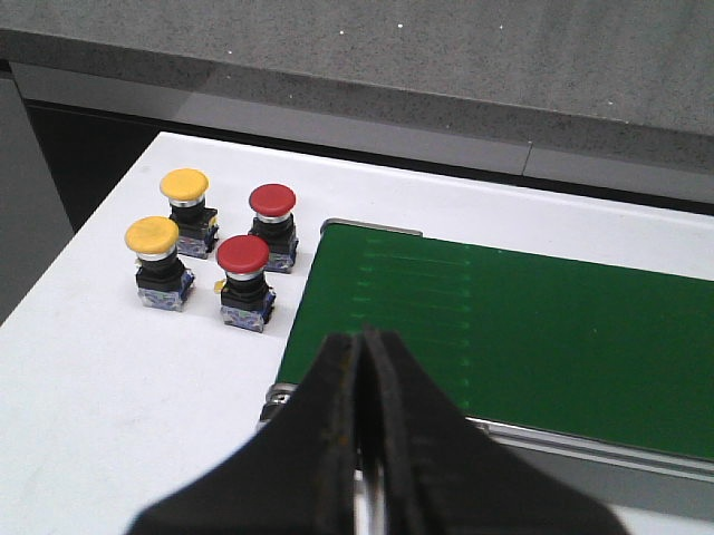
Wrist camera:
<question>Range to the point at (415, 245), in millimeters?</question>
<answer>around 427 mm</answer>
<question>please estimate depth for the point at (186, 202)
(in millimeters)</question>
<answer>around 450 mm</answer>
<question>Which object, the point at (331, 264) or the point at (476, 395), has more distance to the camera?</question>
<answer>the point at (331, 264)</answer>
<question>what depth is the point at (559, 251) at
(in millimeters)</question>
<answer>around 533 mm</answer>
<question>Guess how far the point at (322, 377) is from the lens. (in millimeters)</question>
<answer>around 91 mm</answer>
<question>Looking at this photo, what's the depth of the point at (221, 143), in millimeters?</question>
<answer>around 629 mm</answer>
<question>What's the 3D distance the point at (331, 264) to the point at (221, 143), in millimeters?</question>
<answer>around 293 mm</answer>
